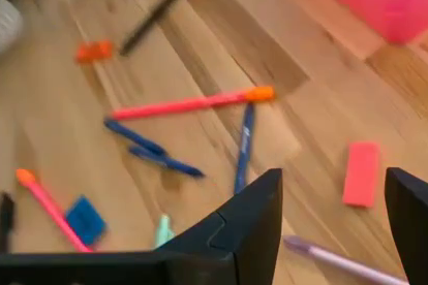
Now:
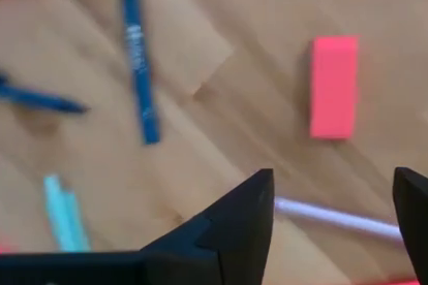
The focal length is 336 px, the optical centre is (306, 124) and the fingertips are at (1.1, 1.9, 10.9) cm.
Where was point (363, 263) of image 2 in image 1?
out of view
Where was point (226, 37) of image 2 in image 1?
[299, 141]
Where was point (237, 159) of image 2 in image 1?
[291, 219]
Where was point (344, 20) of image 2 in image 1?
[372, 134]
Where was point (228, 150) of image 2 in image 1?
[286, 210]
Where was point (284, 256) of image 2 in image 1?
out of view
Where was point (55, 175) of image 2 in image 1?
[168, 215]
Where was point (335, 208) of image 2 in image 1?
[352, 259]
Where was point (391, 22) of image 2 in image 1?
[401, 137]
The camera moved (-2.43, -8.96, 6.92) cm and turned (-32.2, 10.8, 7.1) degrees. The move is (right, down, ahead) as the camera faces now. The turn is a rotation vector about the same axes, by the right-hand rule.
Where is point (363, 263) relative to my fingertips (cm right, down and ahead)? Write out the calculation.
Match in image 1: out of view, so can't triangulate
Depth ~ 18.3 cm
Right of the camera = (x - centre x) * depth / focal length = (363 - 306) * 18.3 / 336 = 3.1 cm
Down from the camera = (y - centre y) * depth / focal length = (263 - 124) * 18.3 / 336 = 7.6 cm
Offset = (right, down, depth) - fingertips = (3.1, 7.6, 18.3) - (1.1, 1.9, 10.9) = (2.0, 5.7, 7.4) cm
Is that point where the fingertips would close? no
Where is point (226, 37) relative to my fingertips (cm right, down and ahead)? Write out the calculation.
Match in image 1: (299, 141)
Lens distortion: small
Corrected for the turn = (299, 141) rotated by (32.2, -10.8, -7.1) degrees = (216, -61)
Disparity in y = -61 - 37 = -98 px
Pixels from centre = -61 - 124 = -185 px
Depth = (focal length * move down - pixels from centre * move ahead) / disparity = (336 * (-8.96) - (-185) * 6.92) / (-98) = (-3010.56 - (-1280.2)) / (-98) = -1730.36 / (-98) = 17.7 cm
Right of the camera = (x - centre x) * depth / focal length = (226 - 306) * 17.7 / 336 = -4.2 cm
Down from the camera = (y - centre y) * depth / focal length = (37 - 124) * 17.7 / 336 = -4.6 cm
Offset = (right, down, depth) - fingertips = (-4.2, -4.6, 17.7) - (1.1, 1.9, 10.9) = (-5.3, -6.5, 6.8) cm
Is that point where the fingertips would close? no
